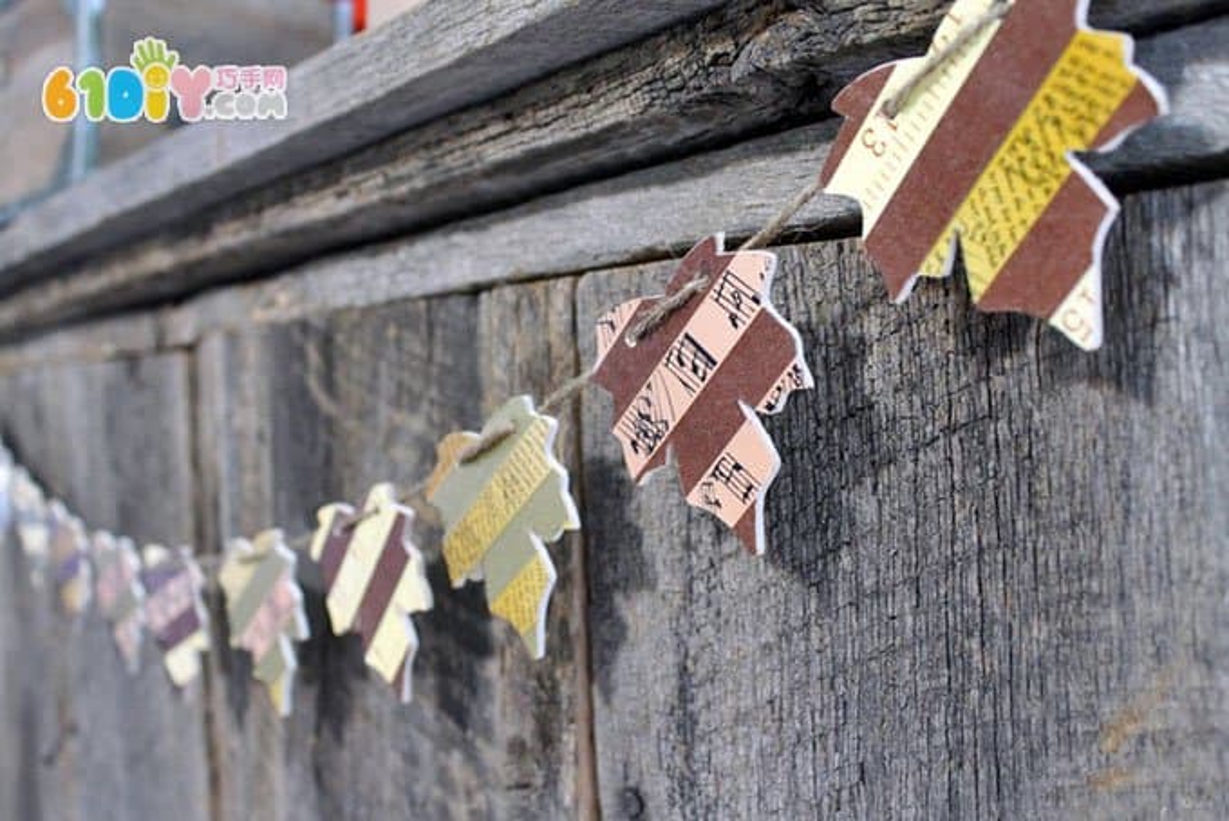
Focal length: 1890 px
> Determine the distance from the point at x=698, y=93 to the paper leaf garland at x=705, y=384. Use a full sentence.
The 3D distance between the point at x=698, y=93 and the paper leaf garland at x=705, y=384 comes to 0.083 meters.
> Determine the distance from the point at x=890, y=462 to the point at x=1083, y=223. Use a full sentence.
The 3D distance between the point at x=890, y=462 and the point at x=1083, y=223 comes to 0.093 meters.
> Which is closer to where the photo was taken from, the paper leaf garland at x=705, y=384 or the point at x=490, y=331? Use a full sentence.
When the paper leaf garland at x=705, y=384 and the point at x=490, y=331 are compared by distance to the camera, the closer is the paper leaf garland at x=705, y=384.
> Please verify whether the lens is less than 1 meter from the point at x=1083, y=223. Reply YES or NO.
YES
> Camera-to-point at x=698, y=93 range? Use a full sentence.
The point at x=698, y=93 lies at roughly 0.535 meters from the camera.
